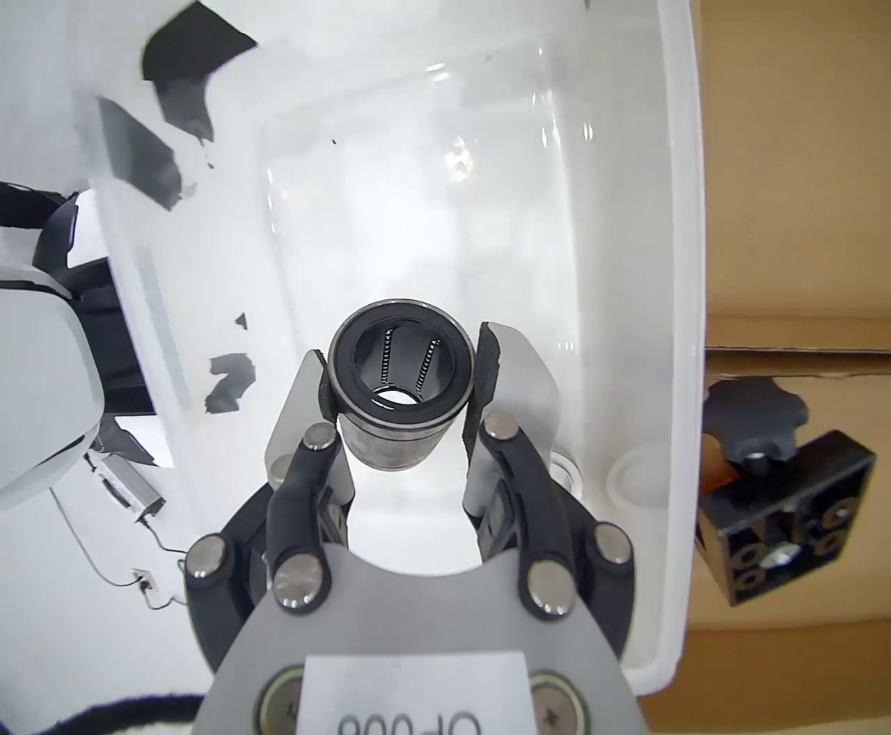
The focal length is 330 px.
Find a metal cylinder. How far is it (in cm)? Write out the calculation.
Location: (397, 420)
Edges: (336, 397), (473, 367)
Size in the image = sqrt((473 - 336)^2 + (397 - 367)^2) = 140 px
True size: about 4.6 cm
Depth = focal length * true size / size in the image = 330 * 4.6 / 140 = 10.8 cm
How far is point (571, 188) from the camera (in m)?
0.168
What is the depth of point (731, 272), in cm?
16.1
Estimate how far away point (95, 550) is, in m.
1.344
